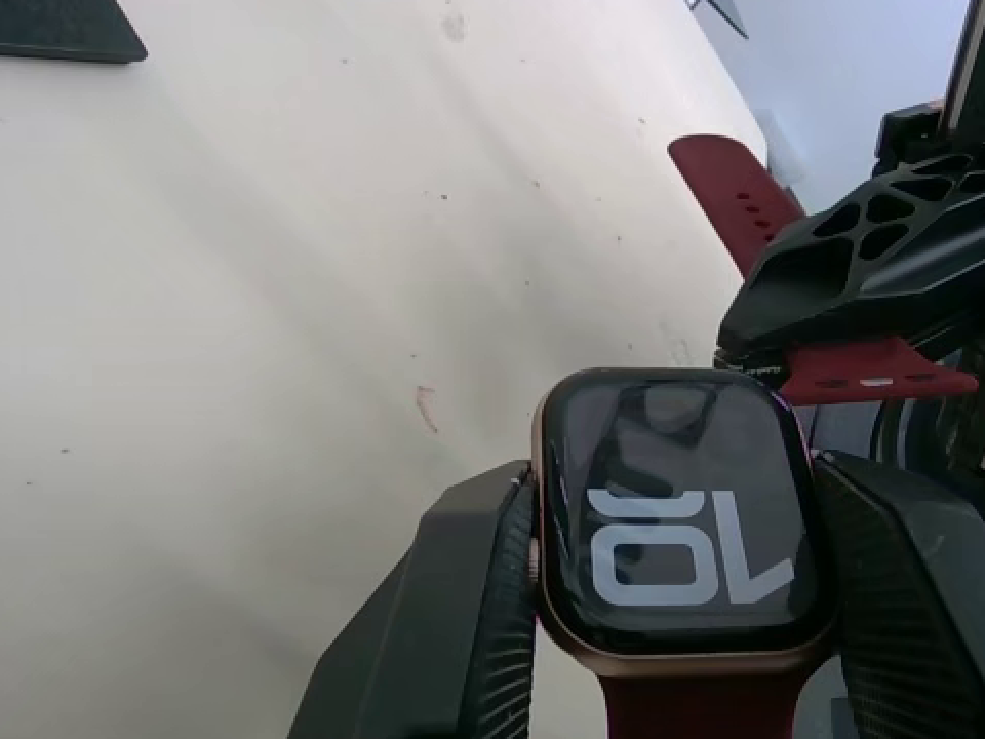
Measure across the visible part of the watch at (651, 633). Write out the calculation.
Physical size ≈ 2.9 cm
Edge pixels: (553, 636), (832, 629)
Size in the image = √((832 - 553)² + (636 - 629)²) = 279 px
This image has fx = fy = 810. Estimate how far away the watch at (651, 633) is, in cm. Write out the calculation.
Depth = focal length × physical size / size in the image = 810 × 2.9 / 279 = 8.4 cm
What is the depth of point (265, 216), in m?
0.151
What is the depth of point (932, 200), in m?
0.138
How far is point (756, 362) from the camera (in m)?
0.124
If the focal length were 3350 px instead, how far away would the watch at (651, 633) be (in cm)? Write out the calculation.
Depth = focal length × physical size / size in the image = 3350 × 2.9 / 279 = 34.8 cm
